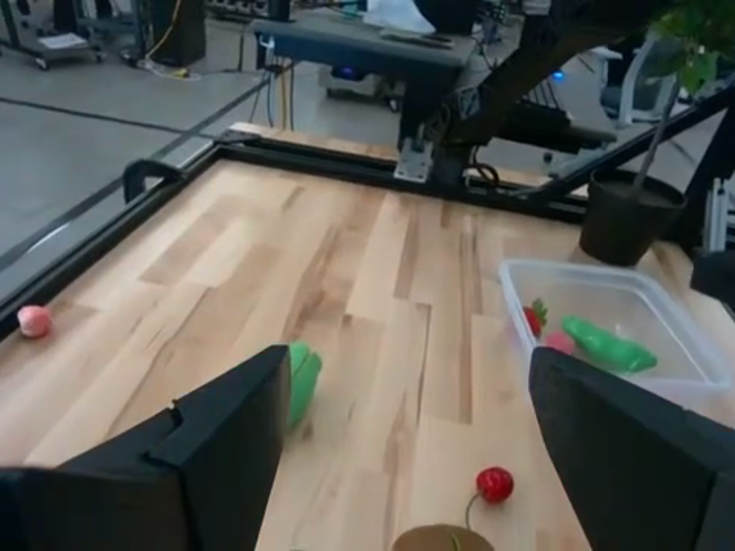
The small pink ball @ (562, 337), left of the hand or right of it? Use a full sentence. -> From the hand's current position, the small pink ball @ (562, 337) is to the right.
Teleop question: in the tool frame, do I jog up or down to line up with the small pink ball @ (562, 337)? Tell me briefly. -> The gripper should go down.
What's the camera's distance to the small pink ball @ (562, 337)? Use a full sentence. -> In camera coordinates, the small pink ball @ (562, 337) has a depth of 49.9 centimeters.
